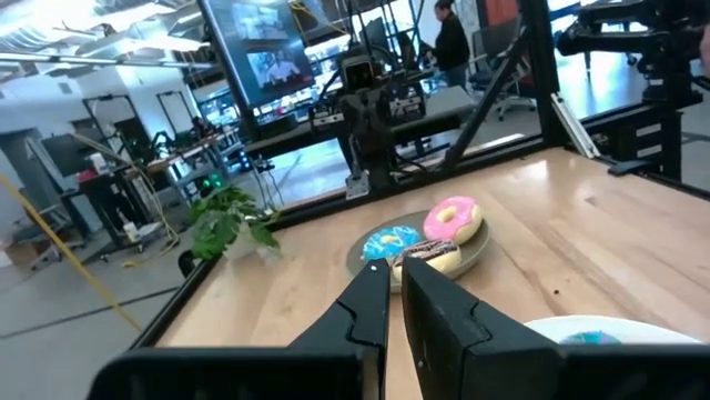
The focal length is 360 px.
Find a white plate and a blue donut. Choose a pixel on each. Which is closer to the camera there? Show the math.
White plate: pixel (635, 332), depth ~ 25.7 cm
Blue donut: pixel (395, 238), depth ~ 49.8 cm
Comparison: 25.7 < 49.8
Closer to the camera: white plate
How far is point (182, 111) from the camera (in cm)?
468.1
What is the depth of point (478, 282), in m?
0.40
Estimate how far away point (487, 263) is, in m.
0.43
